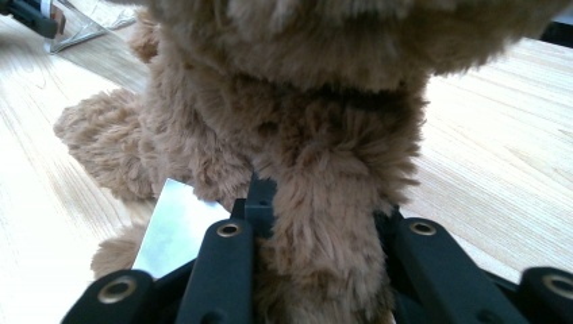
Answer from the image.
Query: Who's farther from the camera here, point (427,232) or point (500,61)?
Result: point (500,61)
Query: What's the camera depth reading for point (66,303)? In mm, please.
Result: 156 mm
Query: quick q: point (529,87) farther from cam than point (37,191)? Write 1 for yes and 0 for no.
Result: 1
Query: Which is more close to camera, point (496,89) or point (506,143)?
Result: point (506,143)
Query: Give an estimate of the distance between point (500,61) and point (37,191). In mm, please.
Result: 468 mm
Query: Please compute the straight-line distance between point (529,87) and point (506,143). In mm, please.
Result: 110 mm
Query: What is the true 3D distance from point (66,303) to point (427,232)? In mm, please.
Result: 184 mm
